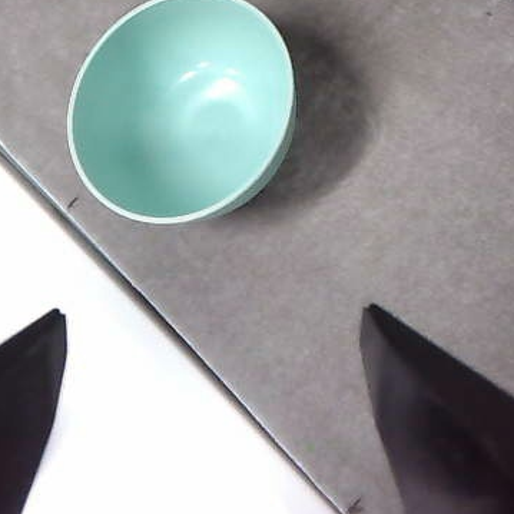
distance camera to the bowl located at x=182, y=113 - 37 centimeters
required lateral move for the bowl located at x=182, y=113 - left
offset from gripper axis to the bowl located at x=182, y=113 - 2 centimeters left; 3 centimeters down
